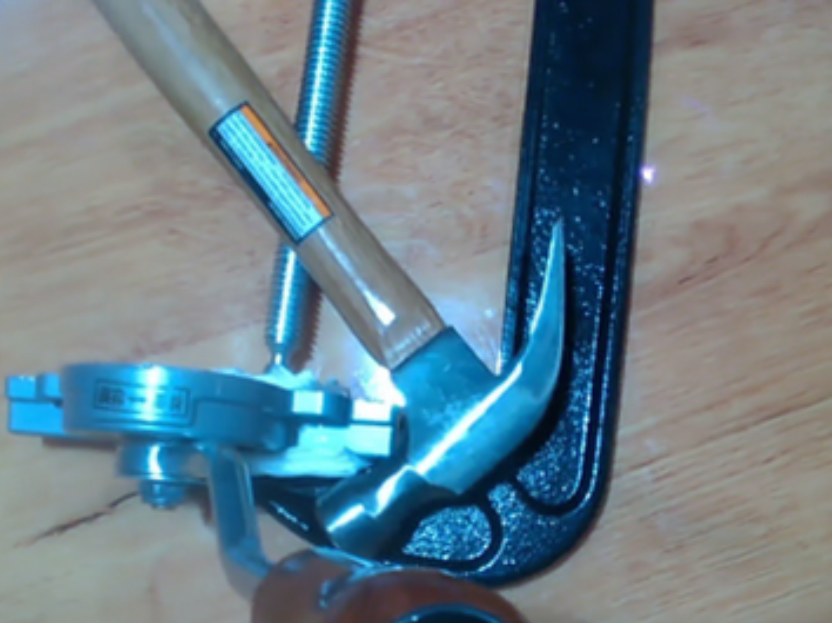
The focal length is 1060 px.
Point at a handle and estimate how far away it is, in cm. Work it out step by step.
Position in the image: (186, 55)
Edges: (244, 185), (299, 141)
Span in the image = √((299 − 244)² + (185 − 141)²) = 70 px
Real span ≈ 2.6 cm
Depth = focal length × real span / span in the image = 1060 × 2.6 / 70 = 39.4 cm
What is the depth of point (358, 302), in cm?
38.4
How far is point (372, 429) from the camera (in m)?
0.386
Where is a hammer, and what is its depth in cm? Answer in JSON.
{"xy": [473, 410], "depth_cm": 37.1}
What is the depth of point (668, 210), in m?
0.415
